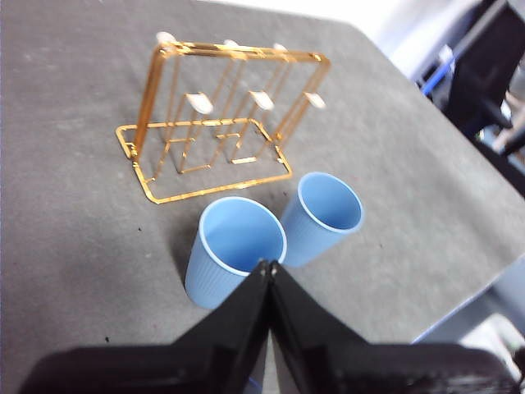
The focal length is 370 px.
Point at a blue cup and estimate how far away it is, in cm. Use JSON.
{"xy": [325, 211], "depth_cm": 46.7}
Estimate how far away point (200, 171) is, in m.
0.498
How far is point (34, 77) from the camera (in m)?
0.473
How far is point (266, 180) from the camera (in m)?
0.539
